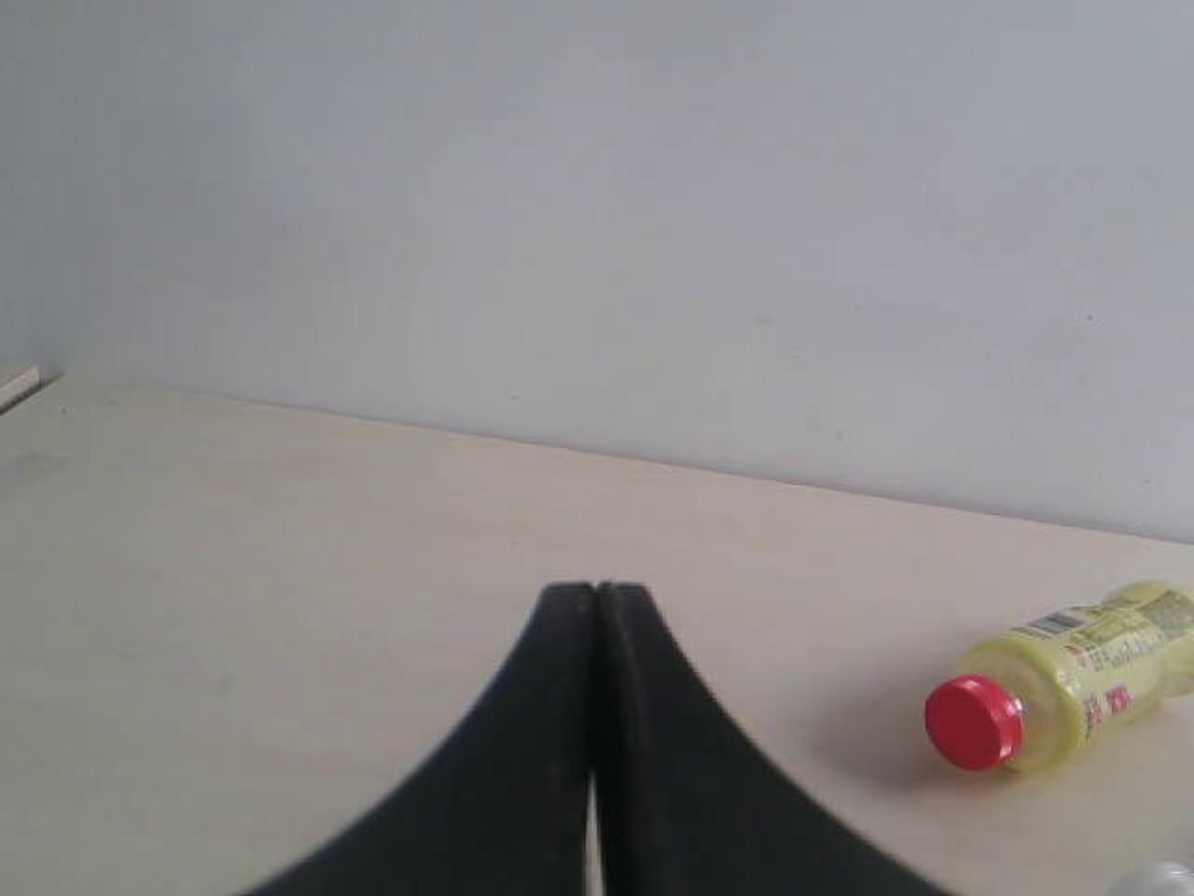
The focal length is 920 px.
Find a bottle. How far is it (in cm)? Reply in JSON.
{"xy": [1075, 672], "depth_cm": 43.8}
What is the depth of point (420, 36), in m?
0.58
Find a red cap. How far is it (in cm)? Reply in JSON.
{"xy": [972, 717], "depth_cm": 42.4}
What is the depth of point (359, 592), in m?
0.50
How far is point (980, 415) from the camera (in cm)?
68.1
